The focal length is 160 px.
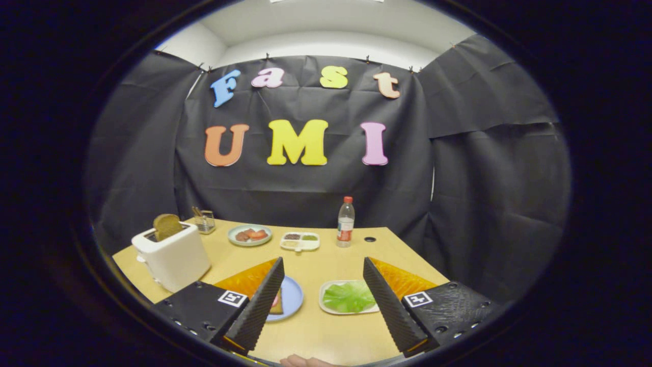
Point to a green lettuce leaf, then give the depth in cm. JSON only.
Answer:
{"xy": [348, 298], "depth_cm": 28.7}

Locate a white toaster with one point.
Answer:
(173,258)

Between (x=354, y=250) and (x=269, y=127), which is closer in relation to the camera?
(x=354, y=250)

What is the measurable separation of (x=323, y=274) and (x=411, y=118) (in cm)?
113.7

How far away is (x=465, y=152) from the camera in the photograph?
0.68 meters

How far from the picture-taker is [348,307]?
10.11 inches

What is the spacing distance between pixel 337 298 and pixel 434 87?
4.700ft

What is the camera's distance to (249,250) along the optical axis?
0.53 metres

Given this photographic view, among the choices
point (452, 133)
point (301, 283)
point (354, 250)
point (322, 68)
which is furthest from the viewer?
point (322, 68)

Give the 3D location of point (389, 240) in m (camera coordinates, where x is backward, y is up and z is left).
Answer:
(-0.689, -0.281, -0.273)

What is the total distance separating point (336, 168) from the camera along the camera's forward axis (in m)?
0.96

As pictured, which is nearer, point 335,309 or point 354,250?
point 335,309

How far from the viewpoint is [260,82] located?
2.810 ft

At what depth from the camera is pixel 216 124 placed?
0.85 metres

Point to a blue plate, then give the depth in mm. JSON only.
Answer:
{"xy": [292, 298], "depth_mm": 284}

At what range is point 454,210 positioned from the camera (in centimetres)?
74.8

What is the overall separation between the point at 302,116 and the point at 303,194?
54.9 centimetres

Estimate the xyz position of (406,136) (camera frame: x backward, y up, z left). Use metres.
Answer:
(-0.942, 0.377, -0.495)

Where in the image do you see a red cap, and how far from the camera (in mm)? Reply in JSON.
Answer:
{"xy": [348, 200], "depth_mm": 615}

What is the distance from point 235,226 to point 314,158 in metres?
0.63

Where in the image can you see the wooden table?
(315, 332)

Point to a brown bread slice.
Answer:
(166, 225)

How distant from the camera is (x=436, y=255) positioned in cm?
81.4
